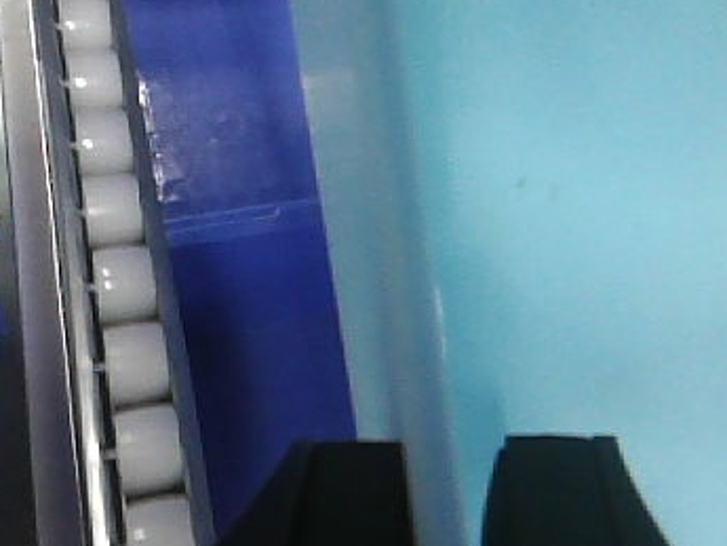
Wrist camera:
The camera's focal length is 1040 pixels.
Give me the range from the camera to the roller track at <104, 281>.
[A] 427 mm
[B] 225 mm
A
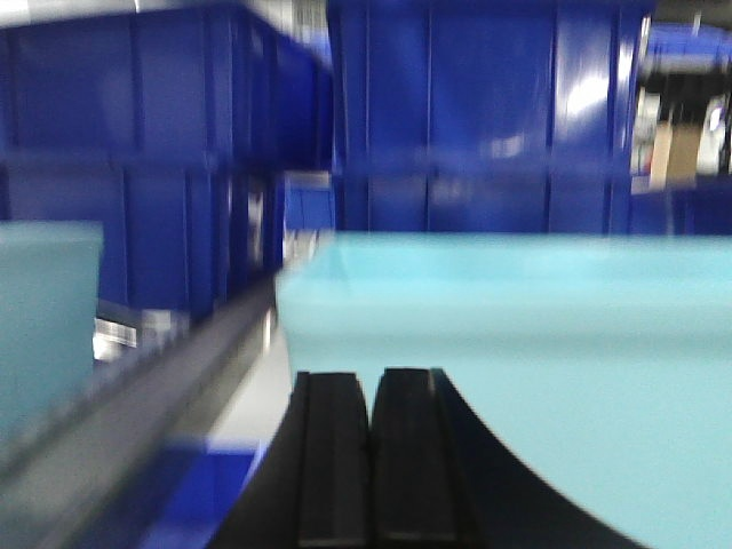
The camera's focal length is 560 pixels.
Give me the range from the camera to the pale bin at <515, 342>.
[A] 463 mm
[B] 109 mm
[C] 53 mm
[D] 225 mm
D
